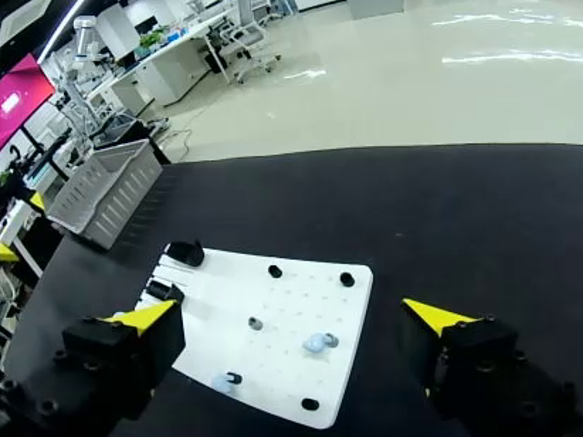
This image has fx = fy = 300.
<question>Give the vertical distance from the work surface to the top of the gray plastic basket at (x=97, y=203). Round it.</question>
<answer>3 inches</answer>
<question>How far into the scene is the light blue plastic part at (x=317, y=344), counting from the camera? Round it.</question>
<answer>10 inches</answer>
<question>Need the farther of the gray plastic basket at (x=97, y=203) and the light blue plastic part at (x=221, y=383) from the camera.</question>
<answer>the gray plastic basket</answer>
